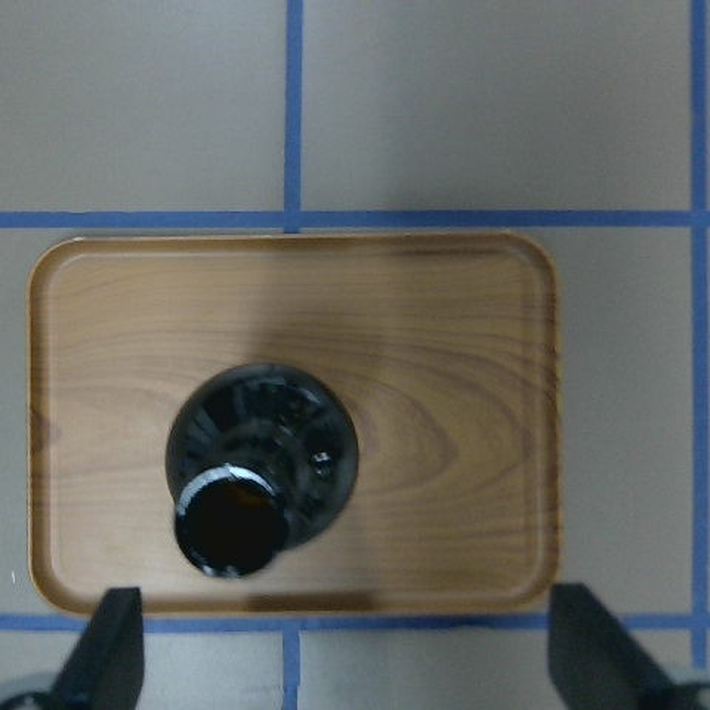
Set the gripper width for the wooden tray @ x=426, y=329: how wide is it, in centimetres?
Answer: 22.2 centimeters
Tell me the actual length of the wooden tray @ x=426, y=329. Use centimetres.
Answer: 31.2 centimeters
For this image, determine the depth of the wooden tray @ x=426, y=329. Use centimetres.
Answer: 40.7 centimeters
